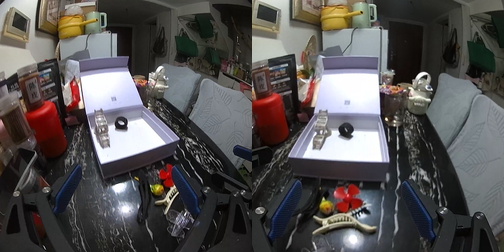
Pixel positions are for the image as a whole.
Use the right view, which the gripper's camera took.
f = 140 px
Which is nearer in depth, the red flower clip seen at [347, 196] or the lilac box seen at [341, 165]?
The red flower clip
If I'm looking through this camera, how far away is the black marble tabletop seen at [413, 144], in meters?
0.453m
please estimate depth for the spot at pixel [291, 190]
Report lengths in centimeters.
8.0cm
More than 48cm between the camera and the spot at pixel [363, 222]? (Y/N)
N
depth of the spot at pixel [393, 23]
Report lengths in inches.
121.8in
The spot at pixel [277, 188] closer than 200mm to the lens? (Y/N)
N
